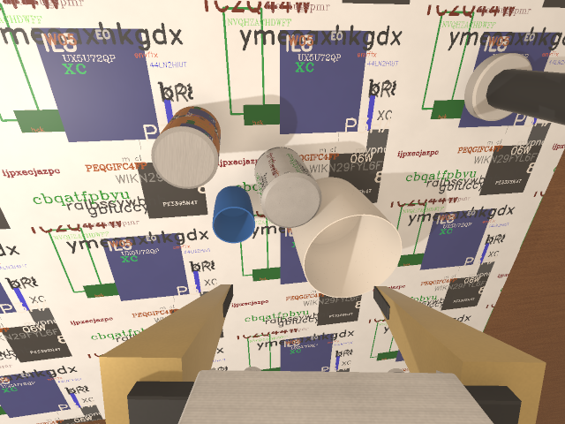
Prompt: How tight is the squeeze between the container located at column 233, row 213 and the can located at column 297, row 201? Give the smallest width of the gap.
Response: about 0.8 in

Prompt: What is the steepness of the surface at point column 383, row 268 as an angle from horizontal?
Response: about 90°

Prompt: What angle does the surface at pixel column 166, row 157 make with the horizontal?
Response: about 0°

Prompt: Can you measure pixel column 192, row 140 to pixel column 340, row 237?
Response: about 12.6 in

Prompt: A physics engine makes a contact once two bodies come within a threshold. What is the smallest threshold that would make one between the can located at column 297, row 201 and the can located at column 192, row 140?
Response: about 2.3 in

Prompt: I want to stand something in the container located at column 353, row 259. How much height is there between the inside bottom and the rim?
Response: about 5.0 in

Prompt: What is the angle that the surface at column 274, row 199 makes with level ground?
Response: about 0°

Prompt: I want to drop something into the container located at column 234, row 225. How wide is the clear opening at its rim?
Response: about 2.1 in

